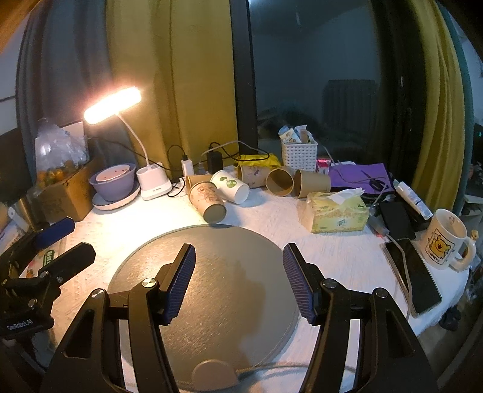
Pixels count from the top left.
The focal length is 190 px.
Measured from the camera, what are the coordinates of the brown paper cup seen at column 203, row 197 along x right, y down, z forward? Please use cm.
(-7.5, -0.1, 38.9)
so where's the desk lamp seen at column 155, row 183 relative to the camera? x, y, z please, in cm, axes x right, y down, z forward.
(-26.2, -4.4, 53.6)
